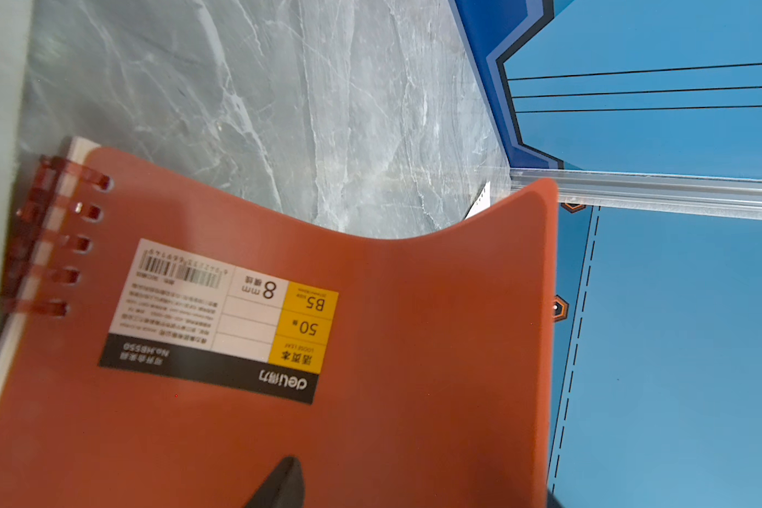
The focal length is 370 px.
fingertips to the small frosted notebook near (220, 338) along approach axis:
4.0 centimetres
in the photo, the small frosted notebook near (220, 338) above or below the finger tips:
above
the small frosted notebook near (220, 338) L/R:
left
